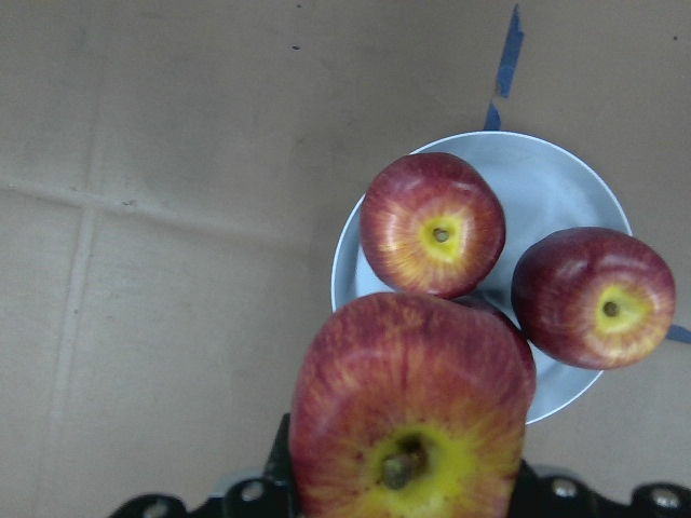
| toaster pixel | Not found. |
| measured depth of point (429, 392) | 10.9 cm. |
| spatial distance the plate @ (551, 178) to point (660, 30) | 10.7 cm. |
